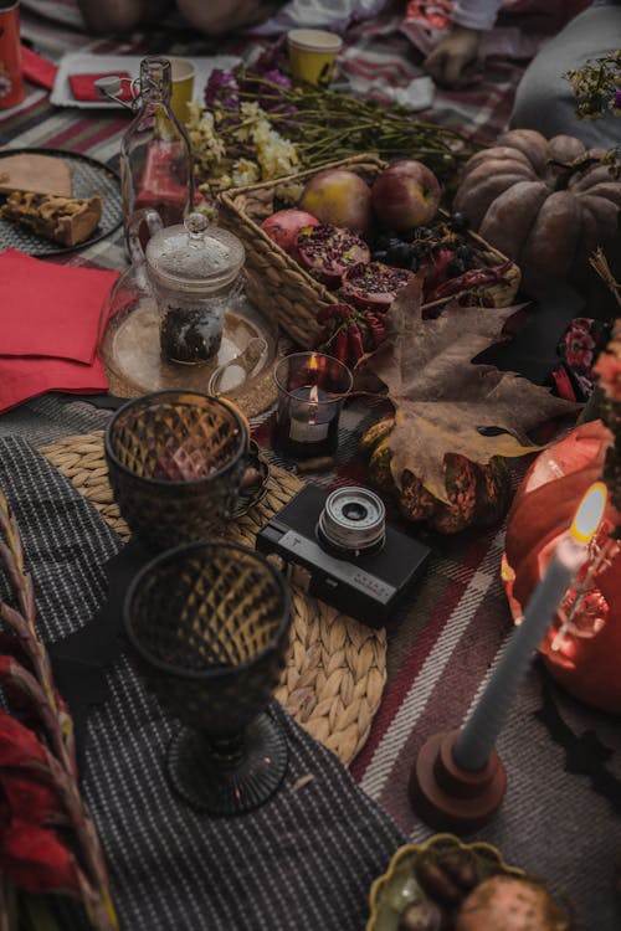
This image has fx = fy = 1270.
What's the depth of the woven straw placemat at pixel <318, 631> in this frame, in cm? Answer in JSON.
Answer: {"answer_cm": 92.3}
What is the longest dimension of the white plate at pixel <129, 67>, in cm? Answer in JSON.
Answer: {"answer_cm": 24.0}
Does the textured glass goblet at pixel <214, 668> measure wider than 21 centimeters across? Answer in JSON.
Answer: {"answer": false}
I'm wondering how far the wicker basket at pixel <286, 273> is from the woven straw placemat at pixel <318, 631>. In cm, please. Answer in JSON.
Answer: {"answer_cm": 37.5}
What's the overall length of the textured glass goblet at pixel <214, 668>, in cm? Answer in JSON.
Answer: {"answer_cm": 16.5}
